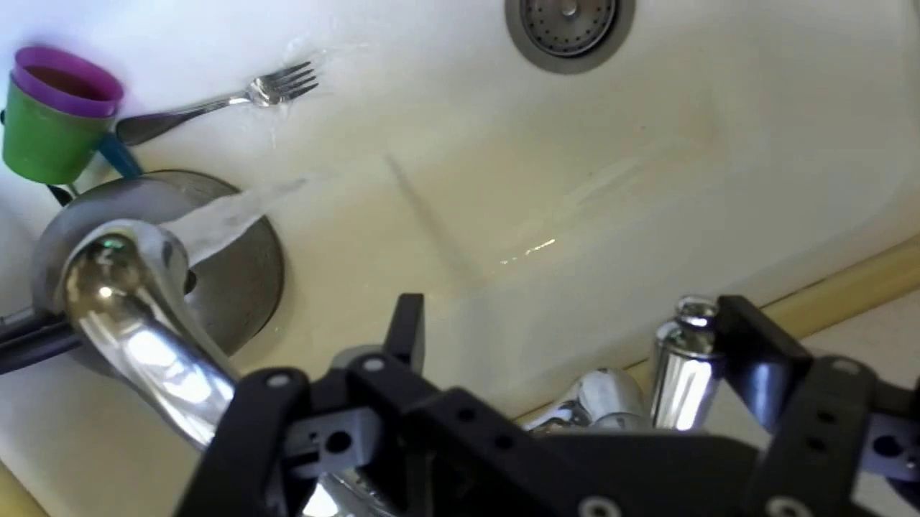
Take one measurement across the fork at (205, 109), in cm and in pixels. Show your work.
Real span ~ 20.1 cm
Endpoints: (118, 138), (315, 75)
Span in the image = sqrt((315 - 118)**2 + (138 - 75)**2) = 207 px
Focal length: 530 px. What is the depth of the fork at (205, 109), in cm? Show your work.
Depth = focal length * real span / span in the image = 530 * 20.1 / 207 = 51.5 cm
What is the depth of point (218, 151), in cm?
50.3
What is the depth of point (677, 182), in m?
0.48
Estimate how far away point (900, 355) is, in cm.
28.7
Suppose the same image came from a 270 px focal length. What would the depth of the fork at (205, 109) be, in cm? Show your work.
Depth = focal length * real span / span in the image = 270 * 20.1 / 207 = 26.2 cm
